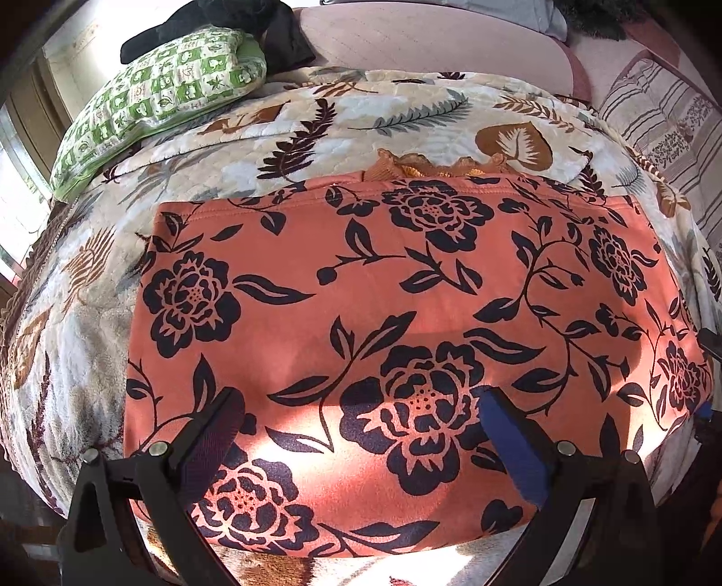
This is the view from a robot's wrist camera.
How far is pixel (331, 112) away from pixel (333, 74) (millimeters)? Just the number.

185

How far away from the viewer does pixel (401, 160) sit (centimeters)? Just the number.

22.0

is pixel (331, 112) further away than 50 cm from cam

No.

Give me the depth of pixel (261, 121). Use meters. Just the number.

0.309

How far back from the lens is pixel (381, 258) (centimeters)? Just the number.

15.8

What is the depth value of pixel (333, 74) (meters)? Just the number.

0.380

